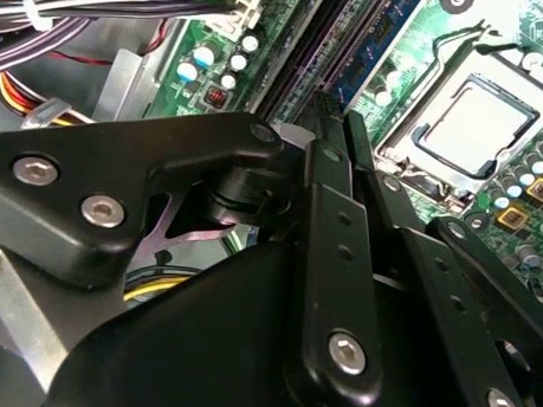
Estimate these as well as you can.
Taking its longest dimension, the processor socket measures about 7.1 centimeters.
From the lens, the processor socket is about 18.5 centimeters away.
